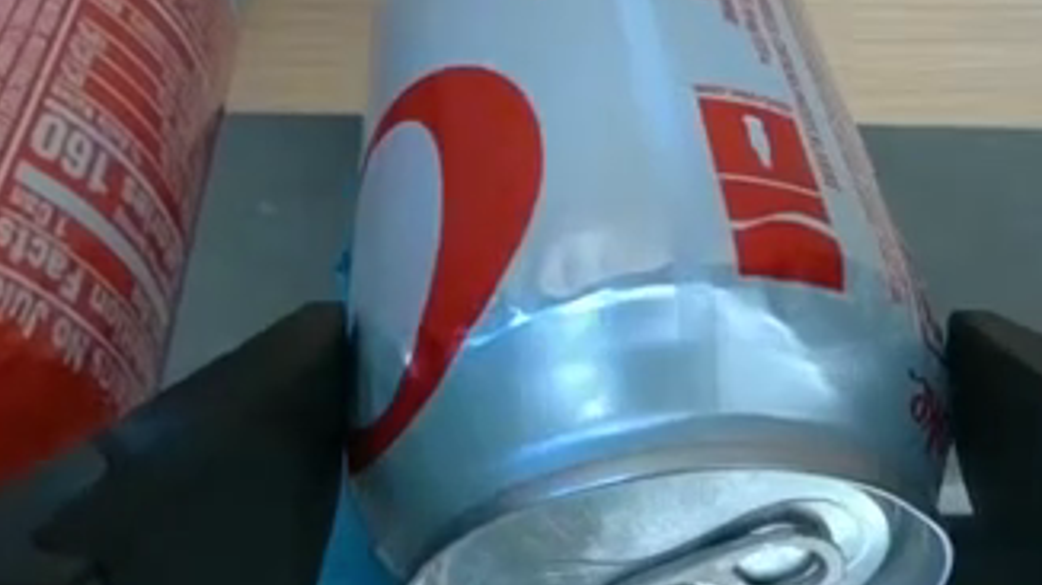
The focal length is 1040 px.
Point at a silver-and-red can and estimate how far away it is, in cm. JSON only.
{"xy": [650, 449], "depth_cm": 8.6}
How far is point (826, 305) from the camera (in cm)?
9.3
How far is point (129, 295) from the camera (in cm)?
10.9
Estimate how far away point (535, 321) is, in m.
0.092
